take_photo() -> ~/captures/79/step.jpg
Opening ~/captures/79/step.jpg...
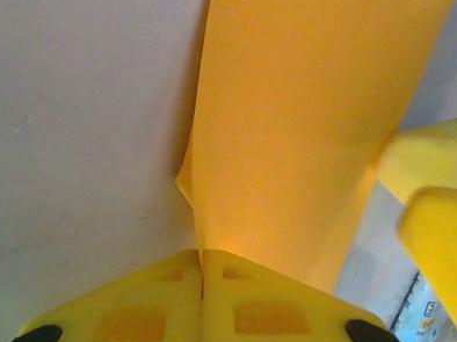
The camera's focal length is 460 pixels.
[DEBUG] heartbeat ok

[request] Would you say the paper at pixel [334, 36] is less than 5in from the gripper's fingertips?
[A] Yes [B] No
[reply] [A] Yes
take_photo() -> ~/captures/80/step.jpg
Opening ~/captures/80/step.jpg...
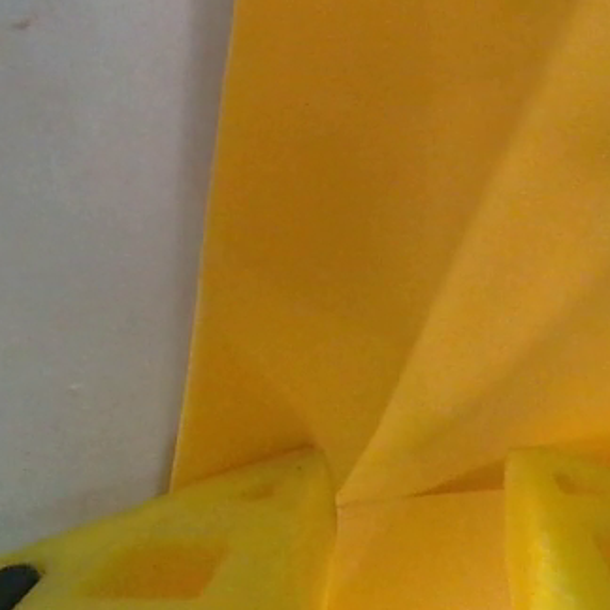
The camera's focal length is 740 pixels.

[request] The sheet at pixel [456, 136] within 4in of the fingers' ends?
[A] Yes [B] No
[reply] [A] Yes
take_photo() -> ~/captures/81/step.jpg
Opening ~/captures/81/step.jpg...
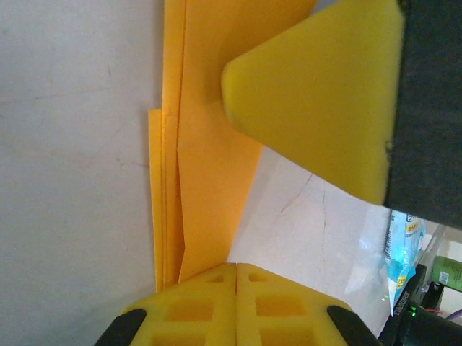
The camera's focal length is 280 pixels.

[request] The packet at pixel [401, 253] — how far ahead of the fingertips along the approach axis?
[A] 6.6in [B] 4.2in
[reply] [B] 4.2in
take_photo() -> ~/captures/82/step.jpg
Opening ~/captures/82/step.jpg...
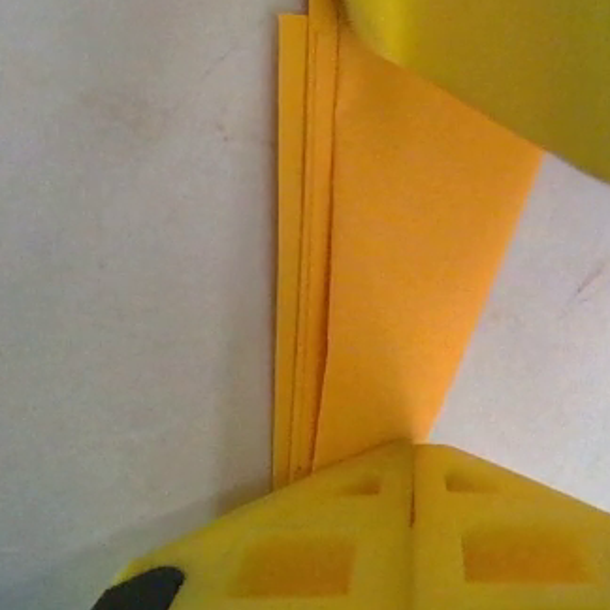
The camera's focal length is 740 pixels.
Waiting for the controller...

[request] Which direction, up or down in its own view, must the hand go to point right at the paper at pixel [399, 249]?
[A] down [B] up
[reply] [B] up
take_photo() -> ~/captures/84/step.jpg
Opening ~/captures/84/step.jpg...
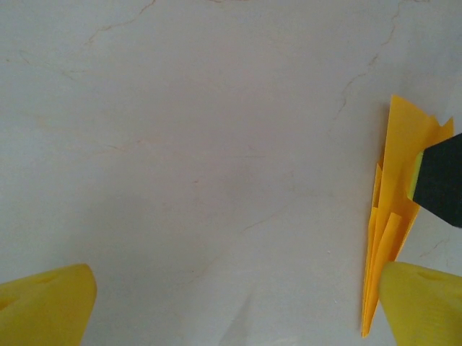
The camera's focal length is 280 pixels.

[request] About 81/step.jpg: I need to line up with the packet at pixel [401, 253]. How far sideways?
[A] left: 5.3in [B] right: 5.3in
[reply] [B] right: 5.3in
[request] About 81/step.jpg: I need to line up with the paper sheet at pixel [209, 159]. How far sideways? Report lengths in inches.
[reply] Left: 0.3in.
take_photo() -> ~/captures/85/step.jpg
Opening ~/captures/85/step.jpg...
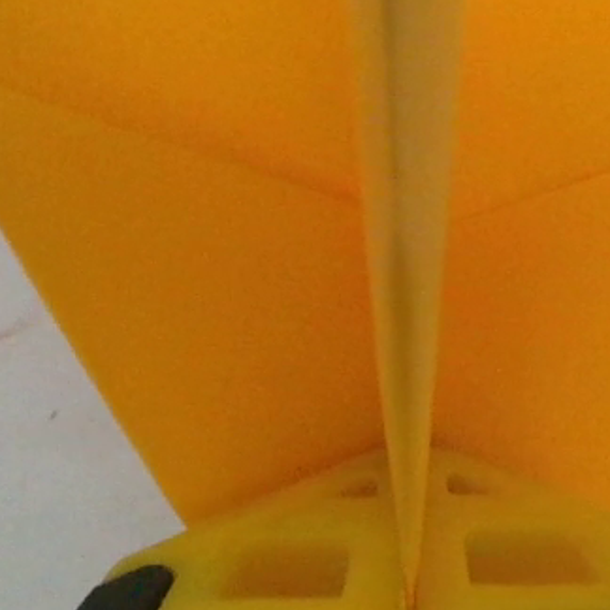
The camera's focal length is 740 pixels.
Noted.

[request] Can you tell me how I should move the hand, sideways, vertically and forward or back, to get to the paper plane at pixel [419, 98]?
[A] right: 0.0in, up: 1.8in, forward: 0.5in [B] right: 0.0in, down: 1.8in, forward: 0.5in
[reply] [A] right: 0.0in, up: 1.8in, forward: 0.5in
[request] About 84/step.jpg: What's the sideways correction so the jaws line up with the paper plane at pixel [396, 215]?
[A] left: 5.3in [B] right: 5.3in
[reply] [B] right: 5.3in
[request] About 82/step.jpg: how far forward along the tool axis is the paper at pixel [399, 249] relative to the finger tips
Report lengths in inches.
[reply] 0.3in.
